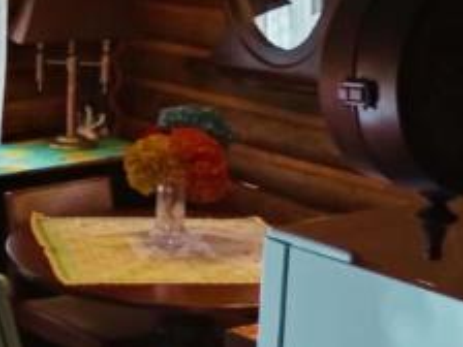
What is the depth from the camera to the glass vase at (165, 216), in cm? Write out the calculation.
Edges: (169, 183), (167, 249)
Real span across the line of sight ≈ 21.7 cm
Span in pixels = sqrt((169 - 167)^2 + (249 - 183)^2) = 66 px
Focal length ≈ 1640 px
Depth = focal length * real span / span in pixels = 1640 * 21.7 / 66 = 539.2 cm
